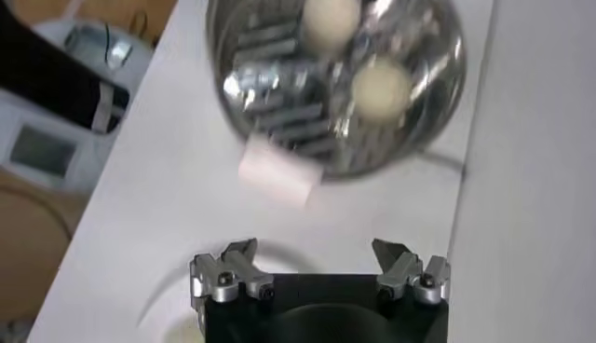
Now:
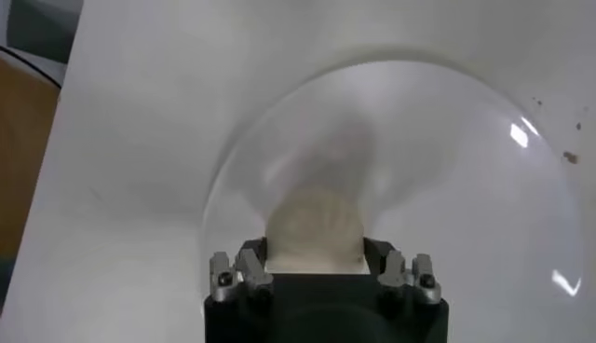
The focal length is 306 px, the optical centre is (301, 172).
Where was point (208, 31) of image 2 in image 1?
[148, 230]
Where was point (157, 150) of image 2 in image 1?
[111, 296]
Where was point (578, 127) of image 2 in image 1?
hidden
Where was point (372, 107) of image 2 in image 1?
hidden
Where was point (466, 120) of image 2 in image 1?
hidden
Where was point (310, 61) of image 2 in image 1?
[204, 246]
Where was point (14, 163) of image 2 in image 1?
out of view
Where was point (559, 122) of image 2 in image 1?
hidden
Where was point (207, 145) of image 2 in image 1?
[140, 294]
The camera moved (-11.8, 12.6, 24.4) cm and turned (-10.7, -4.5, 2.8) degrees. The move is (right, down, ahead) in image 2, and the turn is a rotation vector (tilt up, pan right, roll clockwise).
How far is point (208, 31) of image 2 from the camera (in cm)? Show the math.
Match in image 1: (148, 230)
Lens distortion: small
Corrected for the turn = (148, 230) rotated by (10.7, 4.5, -2.8) degrees = (181, 178)
Parallax in y = 178 - 31 = 147 px
Pixels from centre = 178 - 172 = 6 px
Depth = (focal length * move down - pixels from centre * move ahead) / parallax = (306 * 12.6 - 6 * 24.4) / 147 = (3855.6 - 146.4) / 147 = 3709.2 / 147 = 25.2 cm
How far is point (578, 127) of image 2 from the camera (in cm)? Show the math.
Match in image 1: hidden, so can't triangulate
Depth by eye ~ 28.1 cm
